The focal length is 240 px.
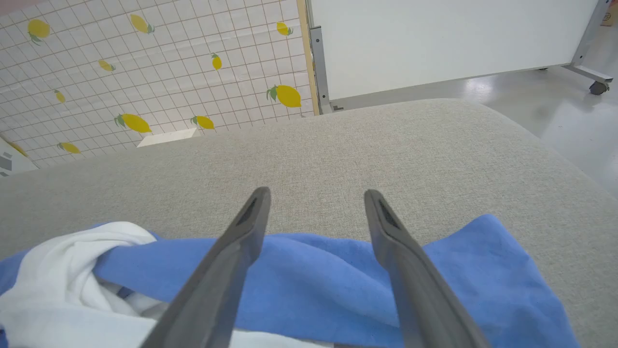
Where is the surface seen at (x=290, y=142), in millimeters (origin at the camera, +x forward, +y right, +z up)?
(334, -26, 44)

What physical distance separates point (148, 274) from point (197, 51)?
0.77m

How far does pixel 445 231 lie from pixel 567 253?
0.307ft

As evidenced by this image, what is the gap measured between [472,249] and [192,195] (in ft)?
0.91

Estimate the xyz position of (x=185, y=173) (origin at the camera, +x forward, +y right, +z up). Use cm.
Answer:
(31.0, -16.2, 0.0)

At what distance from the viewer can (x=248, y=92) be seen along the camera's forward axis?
32.50 inches

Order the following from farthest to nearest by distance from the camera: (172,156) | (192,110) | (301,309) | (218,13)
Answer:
1. (192,110)
2. (218,13)
3. (172,156)
4. (301,309)

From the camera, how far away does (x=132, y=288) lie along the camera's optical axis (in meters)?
0.16

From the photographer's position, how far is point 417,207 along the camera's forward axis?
8.48 inches

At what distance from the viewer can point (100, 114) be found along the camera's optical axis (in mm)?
841

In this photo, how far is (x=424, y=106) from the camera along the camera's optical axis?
377 mm

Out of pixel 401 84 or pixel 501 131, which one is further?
pixel 401 84

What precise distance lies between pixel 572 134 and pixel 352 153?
961mm

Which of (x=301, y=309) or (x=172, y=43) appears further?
(x=172, y=43)

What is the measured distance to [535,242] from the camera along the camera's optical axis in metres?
0.18

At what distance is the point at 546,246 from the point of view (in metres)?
0.18

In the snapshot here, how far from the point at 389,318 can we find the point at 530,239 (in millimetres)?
143

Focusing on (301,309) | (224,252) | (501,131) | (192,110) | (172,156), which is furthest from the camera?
(192,110)

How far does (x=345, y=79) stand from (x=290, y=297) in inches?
38.14

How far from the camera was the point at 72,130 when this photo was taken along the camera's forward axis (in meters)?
0.87

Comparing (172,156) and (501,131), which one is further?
(172,156)

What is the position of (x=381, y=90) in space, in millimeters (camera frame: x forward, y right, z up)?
(1023, 314, 358)

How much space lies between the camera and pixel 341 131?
0.34 m
